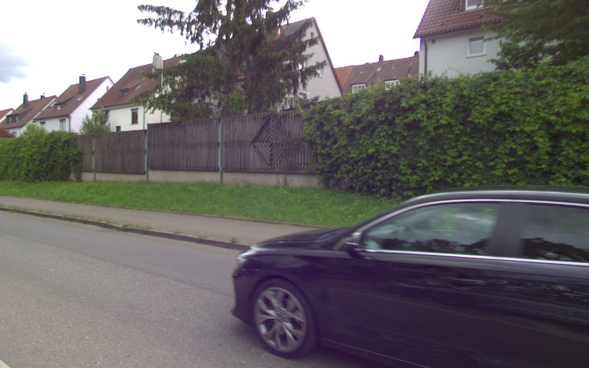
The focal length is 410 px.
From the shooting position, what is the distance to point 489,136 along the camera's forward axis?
31.4 ft

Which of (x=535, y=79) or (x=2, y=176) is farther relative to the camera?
(x=2, y=176)

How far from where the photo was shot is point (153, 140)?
59.7 feet

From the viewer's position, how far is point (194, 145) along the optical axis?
1651cm

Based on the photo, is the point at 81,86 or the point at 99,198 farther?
the point at 81,86

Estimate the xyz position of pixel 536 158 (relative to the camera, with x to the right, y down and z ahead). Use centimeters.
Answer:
(503, -54, 918)

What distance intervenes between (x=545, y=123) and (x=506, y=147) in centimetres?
84

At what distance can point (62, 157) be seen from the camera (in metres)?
22.7

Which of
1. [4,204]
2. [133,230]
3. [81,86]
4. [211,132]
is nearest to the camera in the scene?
[133,230]

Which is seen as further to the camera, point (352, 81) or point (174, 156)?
point (352, 81)

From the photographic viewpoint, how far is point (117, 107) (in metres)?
39.1

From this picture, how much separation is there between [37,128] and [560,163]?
52.1 m

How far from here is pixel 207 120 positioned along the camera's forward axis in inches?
634

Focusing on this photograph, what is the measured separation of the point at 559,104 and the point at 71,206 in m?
17.5

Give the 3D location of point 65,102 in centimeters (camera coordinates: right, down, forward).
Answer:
(-2880, -984, 4868)

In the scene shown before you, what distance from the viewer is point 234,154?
15249 mm

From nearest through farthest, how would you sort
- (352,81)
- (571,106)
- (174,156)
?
1. (571,106)
2. (174,156)
3. (352,81)

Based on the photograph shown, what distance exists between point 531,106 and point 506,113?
47 cm

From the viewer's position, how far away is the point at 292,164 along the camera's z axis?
1360 centimetres

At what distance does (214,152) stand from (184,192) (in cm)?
192

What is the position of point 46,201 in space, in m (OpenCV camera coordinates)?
(-12.34, 0.86, 19.40)

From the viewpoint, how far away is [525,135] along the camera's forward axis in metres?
9.22

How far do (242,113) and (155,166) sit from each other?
15.7ft
